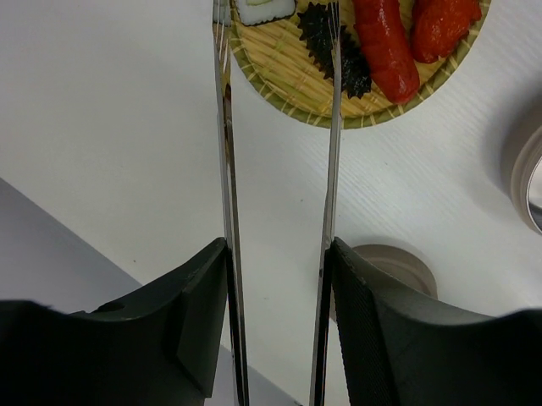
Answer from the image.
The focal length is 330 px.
the surface at <163, 193> depth from viewpoint (centimetres): 37
depth to the surface at <190, 31> (centimetres): 28
distance between the surface at <190, 31> and the surface at <441, 112> (centimetres): 22
3D distance between the surface at <231, 205> and the surface at <436, 265> (centimetres): 21
the surface at <163, 193> distance from the surface at <124, 277> (centimetres): 19
extra depth of the surface at <282, 383> over the surface at <436, 265> (centimetres): 16
